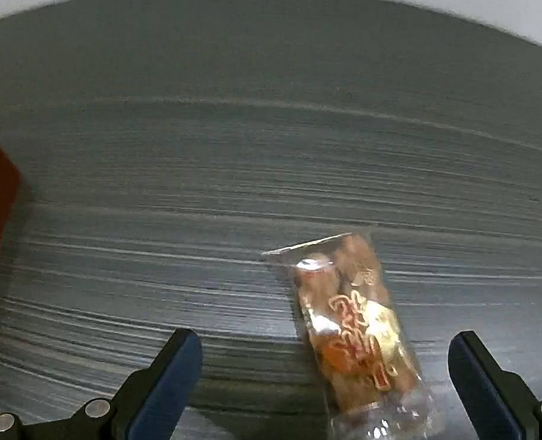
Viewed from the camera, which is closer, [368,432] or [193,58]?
[368,432]

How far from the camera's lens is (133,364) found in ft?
0.558

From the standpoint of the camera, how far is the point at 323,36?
0.968 feet

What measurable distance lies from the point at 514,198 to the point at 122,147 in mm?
284

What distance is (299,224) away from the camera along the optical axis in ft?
0.690

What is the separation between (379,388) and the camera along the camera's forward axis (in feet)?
0.477

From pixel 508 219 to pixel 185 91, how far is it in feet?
0.830

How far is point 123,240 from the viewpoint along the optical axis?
0.200 metres

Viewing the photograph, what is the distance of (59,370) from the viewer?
164mm

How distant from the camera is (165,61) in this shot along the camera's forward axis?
0.268 metres

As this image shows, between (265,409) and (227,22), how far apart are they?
30.4cm

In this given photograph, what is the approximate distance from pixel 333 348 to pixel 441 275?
0.091 m

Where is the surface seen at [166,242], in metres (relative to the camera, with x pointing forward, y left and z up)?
(0.201, 0.059, -0.012)

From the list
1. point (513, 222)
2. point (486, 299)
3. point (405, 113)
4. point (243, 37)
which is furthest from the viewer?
point (243, 37)

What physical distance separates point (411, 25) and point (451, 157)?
0.176 metres

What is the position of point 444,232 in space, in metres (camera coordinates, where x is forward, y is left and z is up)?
(0.214, -0.109, -0.007)

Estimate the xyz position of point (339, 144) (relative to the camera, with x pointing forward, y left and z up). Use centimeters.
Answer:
(23.9, -4.5, 5.1)

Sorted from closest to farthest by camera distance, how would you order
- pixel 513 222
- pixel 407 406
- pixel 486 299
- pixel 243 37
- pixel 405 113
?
1. pixel 407 406
2. pixel 486 299
3. pixel 513 222
4. pixel 405 113
5. pixel 243 37

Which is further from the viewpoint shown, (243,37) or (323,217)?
(243,37)

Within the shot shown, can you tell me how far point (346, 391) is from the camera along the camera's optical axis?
5.80 inches

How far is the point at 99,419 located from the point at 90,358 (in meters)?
0.119

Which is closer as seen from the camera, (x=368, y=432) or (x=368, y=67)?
(x=368, y=432)

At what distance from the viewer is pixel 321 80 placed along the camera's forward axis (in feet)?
0.877
